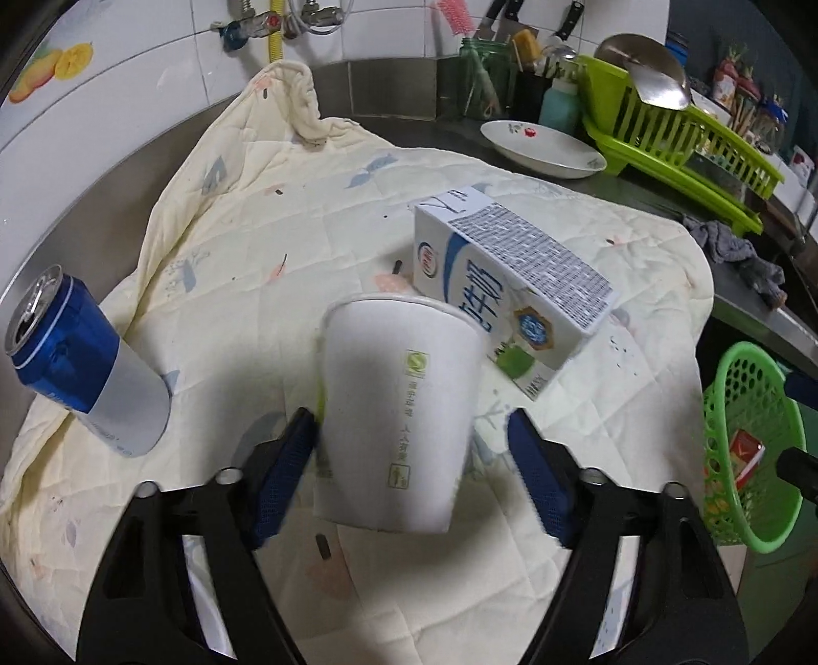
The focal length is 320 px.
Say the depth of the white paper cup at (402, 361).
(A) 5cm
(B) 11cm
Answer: (B)
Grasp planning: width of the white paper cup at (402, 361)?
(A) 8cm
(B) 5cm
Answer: (B)
